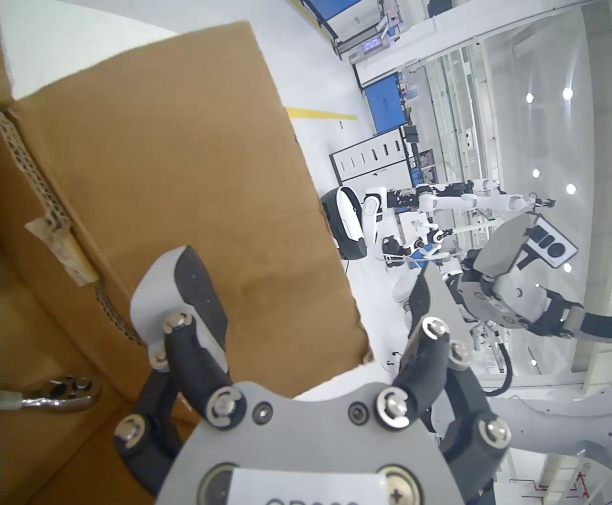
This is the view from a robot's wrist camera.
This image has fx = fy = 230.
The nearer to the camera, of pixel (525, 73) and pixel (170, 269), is pixel (170, 269).
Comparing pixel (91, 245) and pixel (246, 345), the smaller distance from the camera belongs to pixel (91, 245).
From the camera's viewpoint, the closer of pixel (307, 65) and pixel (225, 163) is pixel (225, 163).
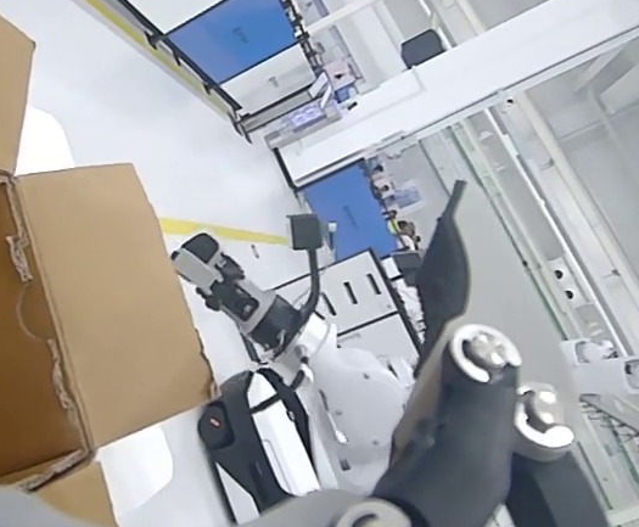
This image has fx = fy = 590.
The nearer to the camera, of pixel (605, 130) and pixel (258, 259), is pixel (258, 259).
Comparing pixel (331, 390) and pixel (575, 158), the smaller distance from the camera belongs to pixel (331, 390).
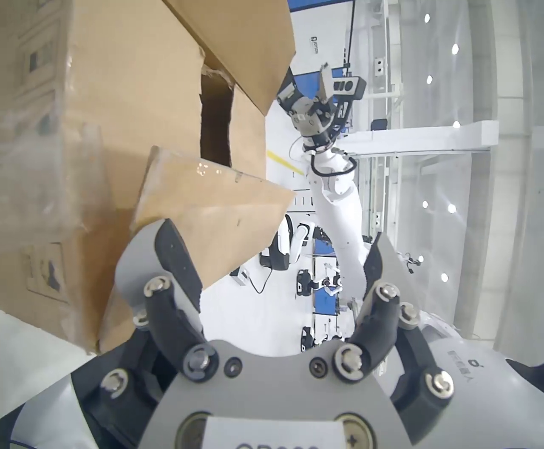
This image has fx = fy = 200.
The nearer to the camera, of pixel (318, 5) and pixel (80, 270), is pixel (80, 270).
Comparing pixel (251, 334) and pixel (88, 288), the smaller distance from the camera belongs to pixel (88, 288).
